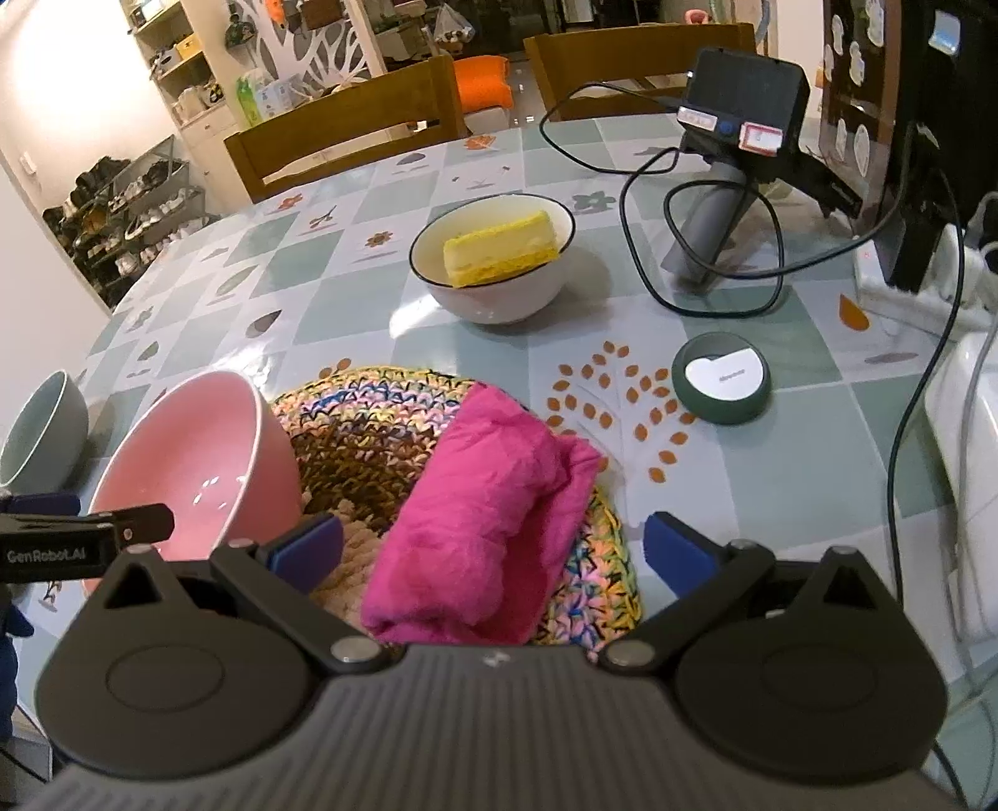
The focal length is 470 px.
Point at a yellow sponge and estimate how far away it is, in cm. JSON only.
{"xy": [499, 247], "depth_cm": 25.0}
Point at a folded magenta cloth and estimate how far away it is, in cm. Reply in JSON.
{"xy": [481, 518], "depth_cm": 17.7}
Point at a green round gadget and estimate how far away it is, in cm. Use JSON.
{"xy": [724, 375], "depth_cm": 23.8}
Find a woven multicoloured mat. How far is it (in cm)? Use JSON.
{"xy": [375, 431], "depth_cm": 29.3}
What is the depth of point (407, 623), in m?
0.16
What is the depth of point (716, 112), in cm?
24.7
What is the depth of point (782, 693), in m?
0.04
